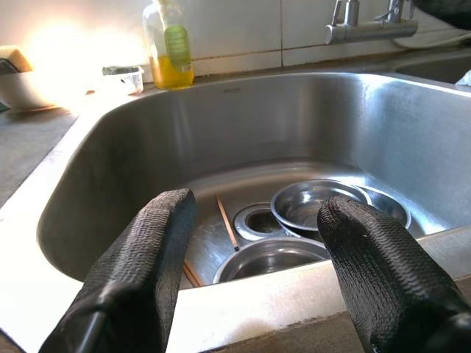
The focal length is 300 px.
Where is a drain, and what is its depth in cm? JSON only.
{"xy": [255, 223], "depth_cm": 50.1}
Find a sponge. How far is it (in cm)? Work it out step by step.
Pixel: (13, 62)
Opposite edges: (16, 46), (16, 72)
Size in the image = 72 − 46 = 26 px
True size ≈ 3.3 cm
Distance from the camera = focal length × true size / size in the image = 300 × 3.3 / 26 = 38.1 cm
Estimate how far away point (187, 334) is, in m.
0.102
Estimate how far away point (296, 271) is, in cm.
12.6
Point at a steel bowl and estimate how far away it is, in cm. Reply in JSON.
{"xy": [296, 204], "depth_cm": 48.9}
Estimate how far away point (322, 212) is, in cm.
9.9
